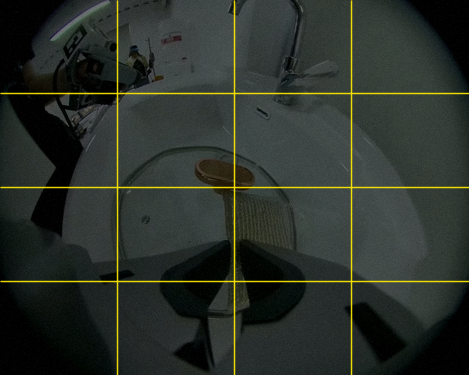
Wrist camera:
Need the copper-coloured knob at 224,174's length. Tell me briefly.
Looks like 0.069 meters.
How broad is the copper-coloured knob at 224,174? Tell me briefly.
Roughly 0.041 meters.
